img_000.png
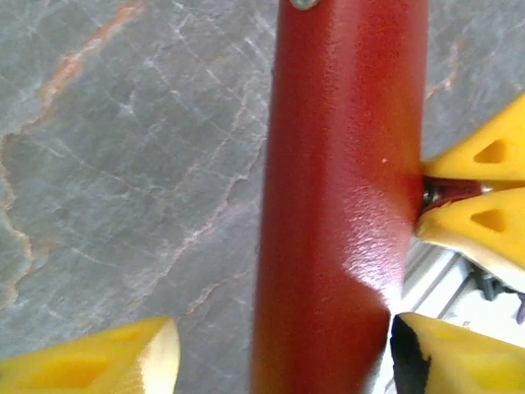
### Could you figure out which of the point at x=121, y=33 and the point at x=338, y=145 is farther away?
The point at x=121, y=33

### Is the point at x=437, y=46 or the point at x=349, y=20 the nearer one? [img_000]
The point at x=349, y=20

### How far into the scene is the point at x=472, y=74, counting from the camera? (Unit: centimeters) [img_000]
30.7 centimeters

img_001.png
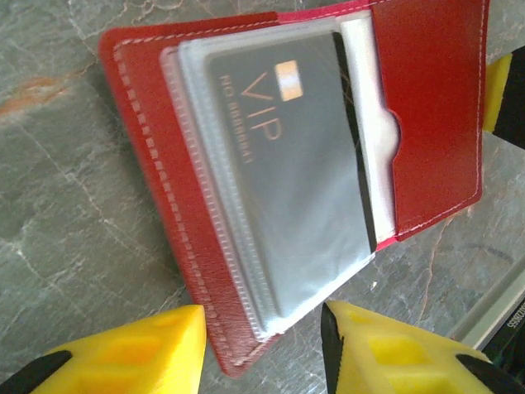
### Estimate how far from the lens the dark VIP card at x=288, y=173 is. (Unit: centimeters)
10.2 centimeters

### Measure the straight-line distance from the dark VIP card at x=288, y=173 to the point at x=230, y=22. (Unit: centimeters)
4.6 centimeters

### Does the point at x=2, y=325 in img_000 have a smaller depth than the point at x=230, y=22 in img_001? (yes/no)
No

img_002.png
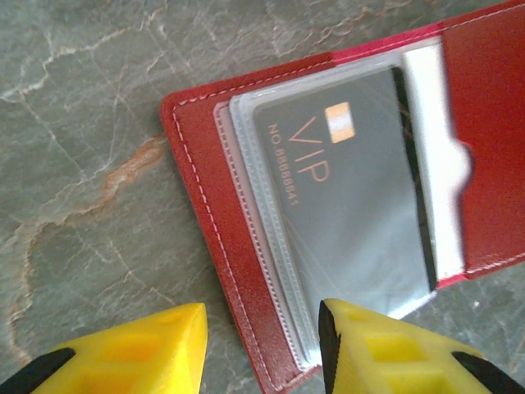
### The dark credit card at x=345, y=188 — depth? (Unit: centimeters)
10.3 centimeters

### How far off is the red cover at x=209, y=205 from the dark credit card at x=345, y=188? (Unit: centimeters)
4.3 centimeters

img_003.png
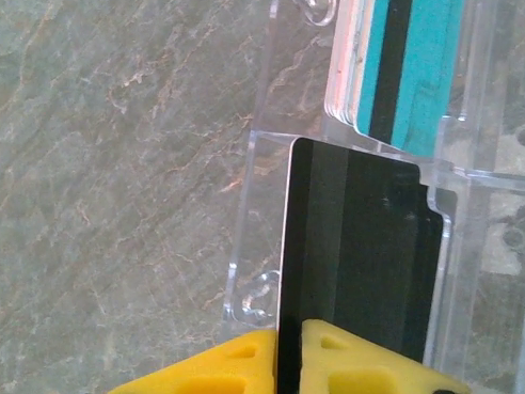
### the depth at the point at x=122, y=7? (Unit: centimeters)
31.8 centimeters

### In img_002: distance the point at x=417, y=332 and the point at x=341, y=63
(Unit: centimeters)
7.6 centimeters

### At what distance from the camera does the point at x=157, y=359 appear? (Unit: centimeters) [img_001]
6.2 centimeters

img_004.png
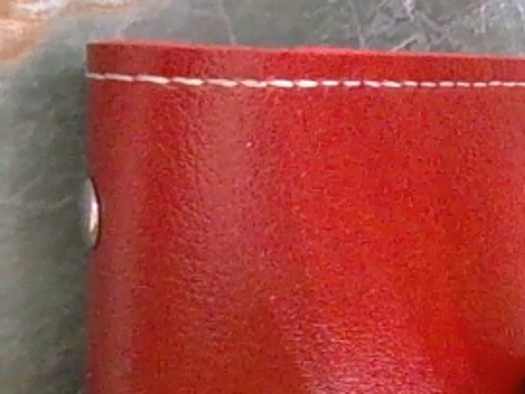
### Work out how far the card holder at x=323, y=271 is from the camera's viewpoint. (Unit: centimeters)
8.3 centimeters

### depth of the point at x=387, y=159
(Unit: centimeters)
8.5 centimeters

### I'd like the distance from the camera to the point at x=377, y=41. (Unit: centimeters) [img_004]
10.3 centimeters

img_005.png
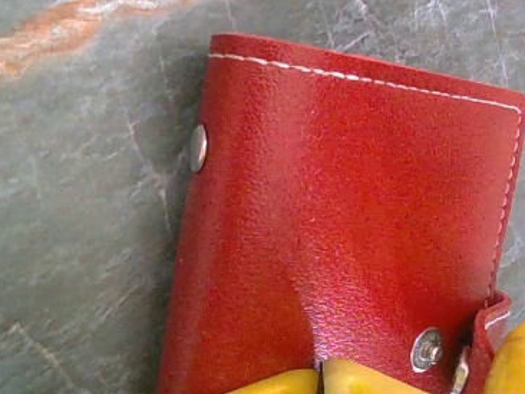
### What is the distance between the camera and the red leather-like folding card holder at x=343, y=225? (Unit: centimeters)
8.8 centimeters

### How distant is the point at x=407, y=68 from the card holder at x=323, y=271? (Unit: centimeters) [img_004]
2.5 centimeters

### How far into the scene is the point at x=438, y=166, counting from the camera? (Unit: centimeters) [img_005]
9.8 centimeters

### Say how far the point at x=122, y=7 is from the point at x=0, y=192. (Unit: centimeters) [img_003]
20.6 centimeters

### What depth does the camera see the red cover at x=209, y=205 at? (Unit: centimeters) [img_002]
9.4 centimeters

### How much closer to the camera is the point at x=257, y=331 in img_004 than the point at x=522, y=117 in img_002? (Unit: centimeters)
4.0 centimeters

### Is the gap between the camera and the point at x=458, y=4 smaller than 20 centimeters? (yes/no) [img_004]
Yes

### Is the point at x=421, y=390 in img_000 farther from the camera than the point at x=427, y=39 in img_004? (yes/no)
No

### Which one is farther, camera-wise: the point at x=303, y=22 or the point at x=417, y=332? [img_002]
The point at x=303, y=22

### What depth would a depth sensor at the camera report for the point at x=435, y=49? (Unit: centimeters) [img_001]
13.2 centimeters

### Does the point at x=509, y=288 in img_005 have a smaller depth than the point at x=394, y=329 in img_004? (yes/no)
No

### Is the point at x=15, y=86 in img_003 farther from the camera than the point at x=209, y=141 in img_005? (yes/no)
Yes

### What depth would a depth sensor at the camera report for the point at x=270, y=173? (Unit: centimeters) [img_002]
9.5 centimeters

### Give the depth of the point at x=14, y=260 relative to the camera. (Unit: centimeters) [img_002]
8.1 centimeters

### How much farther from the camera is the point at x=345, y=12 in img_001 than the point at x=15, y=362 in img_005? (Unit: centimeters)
3.3 centimeters

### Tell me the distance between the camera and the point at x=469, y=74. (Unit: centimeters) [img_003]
17.8 centimeters

